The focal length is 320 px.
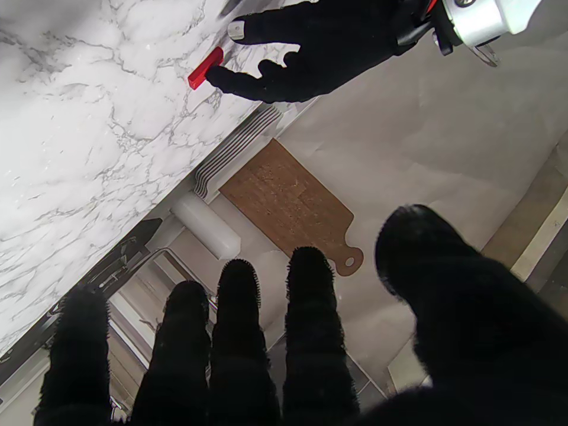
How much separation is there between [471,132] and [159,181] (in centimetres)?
67.4

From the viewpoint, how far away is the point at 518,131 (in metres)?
0.789

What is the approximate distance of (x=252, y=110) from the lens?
0.647 meters

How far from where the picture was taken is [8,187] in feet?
0.644

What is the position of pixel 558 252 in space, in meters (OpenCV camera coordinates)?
(0.571, 0.084, 0.756)

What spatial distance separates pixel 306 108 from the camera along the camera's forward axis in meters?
0.723

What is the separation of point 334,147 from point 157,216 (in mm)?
403

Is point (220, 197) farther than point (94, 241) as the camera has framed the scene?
Yes

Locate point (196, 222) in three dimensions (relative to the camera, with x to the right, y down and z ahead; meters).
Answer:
(-0.179, 0.019, 0.642)

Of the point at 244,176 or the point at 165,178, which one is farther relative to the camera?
the point at 244,176

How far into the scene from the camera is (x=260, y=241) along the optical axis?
665 mm

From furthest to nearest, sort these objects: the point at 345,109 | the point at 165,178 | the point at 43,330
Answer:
the point at 345,109
the point at 43,330
the point at 165,178

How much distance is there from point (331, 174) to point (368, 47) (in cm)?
45.9

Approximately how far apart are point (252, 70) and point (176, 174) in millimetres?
206

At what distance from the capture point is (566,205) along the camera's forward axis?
0.745 meters

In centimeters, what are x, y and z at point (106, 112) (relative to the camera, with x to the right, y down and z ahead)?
(-13.5, -7.7, 23.1)

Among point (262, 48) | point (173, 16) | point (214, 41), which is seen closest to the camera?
point (173, 16)

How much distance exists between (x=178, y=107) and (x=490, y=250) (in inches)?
27.24

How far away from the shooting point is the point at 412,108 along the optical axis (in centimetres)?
75.3

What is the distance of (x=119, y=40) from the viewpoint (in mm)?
188

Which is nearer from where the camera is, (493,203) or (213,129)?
(213,129)

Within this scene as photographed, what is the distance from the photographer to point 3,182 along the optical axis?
188mm

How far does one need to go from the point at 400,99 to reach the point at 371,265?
1.215 ft
